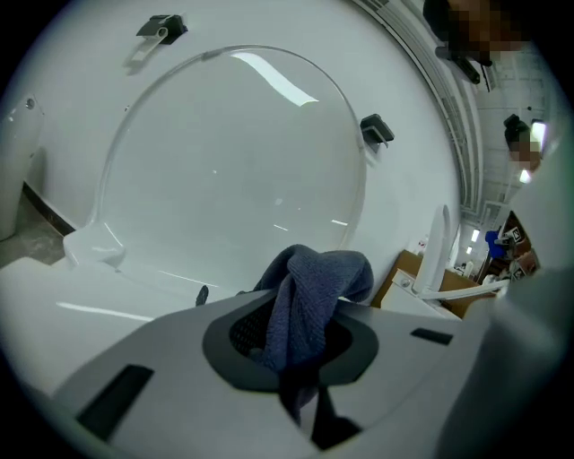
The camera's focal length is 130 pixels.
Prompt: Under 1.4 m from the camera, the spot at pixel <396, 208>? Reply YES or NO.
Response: YES.

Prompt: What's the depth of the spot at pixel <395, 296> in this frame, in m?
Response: 0.548 m.

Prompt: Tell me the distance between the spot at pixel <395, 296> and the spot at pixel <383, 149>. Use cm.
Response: 79.9 cm.

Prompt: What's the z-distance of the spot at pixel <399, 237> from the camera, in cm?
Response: 85.0 cm.

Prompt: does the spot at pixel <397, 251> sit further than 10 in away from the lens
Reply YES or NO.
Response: YES.

